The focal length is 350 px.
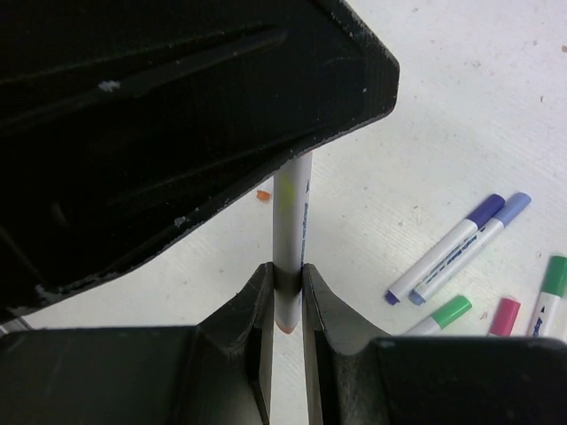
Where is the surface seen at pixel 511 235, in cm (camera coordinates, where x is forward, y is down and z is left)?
(27.8, 1.4, -17.8)

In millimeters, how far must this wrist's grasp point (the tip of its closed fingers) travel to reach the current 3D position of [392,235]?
167

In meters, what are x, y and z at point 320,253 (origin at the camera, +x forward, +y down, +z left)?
(0.300, 0.031, -0.025)

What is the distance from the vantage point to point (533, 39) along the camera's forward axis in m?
0.29

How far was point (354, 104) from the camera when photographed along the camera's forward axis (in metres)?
0.07

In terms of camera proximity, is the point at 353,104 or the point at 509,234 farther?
the point at 509,234

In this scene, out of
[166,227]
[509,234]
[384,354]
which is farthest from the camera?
[509,234]

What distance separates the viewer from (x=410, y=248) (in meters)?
0.29

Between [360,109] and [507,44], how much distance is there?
30.9 cm

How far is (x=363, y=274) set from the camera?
29.2 centimetres

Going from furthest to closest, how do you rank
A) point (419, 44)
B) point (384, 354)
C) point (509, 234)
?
1. point (419, 44)
2. point (509, 234)
3. point (384, 354)

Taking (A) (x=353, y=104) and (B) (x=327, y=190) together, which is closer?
(A) (x=353, y=104)

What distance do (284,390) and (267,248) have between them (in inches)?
4.73

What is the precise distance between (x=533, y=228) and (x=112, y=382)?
0.32 meters

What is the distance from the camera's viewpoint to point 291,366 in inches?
11.52

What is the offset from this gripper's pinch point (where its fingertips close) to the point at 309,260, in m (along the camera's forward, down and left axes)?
(0.151, 0.019, -0.018)

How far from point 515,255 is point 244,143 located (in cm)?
28.7

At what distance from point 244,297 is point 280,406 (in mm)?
232

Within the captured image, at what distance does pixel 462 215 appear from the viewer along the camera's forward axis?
28.5 centimetres

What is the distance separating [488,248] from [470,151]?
0.266 feet

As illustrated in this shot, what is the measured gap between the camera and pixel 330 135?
0.07 meters

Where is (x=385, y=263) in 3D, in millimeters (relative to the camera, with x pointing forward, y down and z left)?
(290, 38, -79)

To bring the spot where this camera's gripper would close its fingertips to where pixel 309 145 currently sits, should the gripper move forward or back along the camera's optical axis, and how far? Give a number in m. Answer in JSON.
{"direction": "back", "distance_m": 0.078}

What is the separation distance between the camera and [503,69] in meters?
0.29

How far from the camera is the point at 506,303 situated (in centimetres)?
26.9

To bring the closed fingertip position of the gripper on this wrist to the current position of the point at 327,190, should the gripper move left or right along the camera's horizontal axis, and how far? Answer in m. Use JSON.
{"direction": "right", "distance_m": 0.033}
